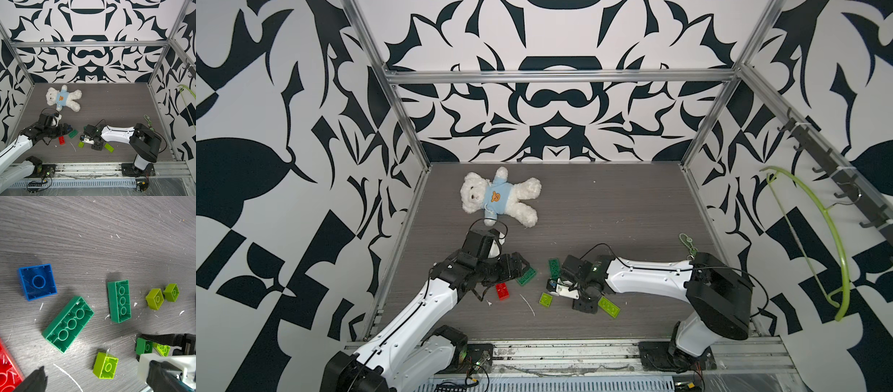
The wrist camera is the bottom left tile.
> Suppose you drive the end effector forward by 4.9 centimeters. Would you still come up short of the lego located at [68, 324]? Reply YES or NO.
YES
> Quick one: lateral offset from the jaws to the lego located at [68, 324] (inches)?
Left: 1.4 inches
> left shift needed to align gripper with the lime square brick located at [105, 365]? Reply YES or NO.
NO
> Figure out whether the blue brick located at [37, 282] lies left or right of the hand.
Left
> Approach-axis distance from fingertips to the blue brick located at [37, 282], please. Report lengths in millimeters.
~74 millimeters
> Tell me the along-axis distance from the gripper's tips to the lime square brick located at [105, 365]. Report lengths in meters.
~0.083 meters
